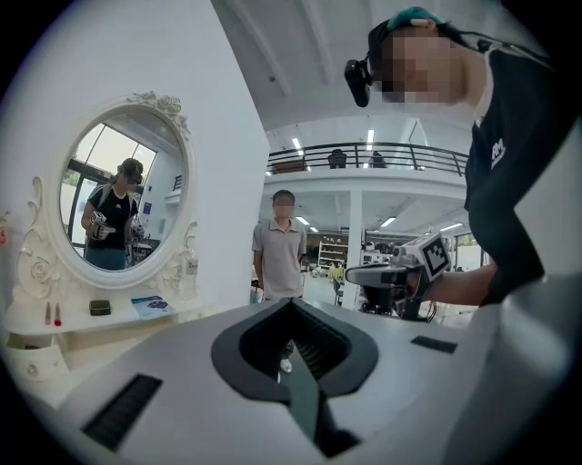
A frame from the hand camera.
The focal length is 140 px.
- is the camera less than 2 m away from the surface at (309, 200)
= no
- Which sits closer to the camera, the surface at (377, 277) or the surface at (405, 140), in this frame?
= surface at (377, 277)
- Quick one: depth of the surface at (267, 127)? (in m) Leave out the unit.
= 3.65
